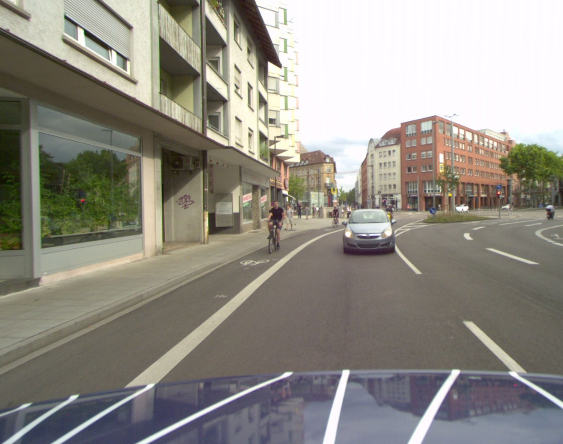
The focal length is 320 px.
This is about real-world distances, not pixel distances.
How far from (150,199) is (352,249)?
613cm

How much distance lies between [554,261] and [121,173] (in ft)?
41.6

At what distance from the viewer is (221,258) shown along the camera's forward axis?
37.2 feet

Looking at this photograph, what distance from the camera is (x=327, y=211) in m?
49.3

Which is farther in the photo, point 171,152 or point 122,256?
point 171,152

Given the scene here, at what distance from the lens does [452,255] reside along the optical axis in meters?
9.05

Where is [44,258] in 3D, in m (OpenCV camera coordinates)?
(-4.23, 0.64, 7.10)

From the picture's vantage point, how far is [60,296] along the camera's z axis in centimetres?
687

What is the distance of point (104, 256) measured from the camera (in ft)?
28.3

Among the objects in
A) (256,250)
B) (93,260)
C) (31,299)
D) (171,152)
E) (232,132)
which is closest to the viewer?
(31,299)

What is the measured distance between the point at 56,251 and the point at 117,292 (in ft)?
4.85

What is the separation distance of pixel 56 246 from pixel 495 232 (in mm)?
17421

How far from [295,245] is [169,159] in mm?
6061

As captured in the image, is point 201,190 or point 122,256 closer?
point 122,256

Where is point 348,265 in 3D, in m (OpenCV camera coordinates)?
(1.81, 1.12, 8.30)

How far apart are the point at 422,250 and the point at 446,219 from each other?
17.8 meters

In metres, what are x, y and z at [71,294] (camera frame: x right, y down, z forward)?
(-3.68, 1.31, 6.91)

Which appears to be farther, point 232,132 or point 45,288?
point 232,132

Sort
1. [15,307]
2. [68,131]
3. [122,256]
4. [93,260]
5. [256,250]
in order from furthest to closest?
[256,250]
[122,256]
[93,260]
[68,131]
[15,307]

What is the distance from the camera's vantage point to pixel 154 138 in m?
10.5

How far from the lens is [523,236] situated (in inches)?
534

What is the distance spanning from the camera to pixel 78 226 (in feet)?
26.8

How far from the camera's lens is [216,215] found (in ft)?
60.2
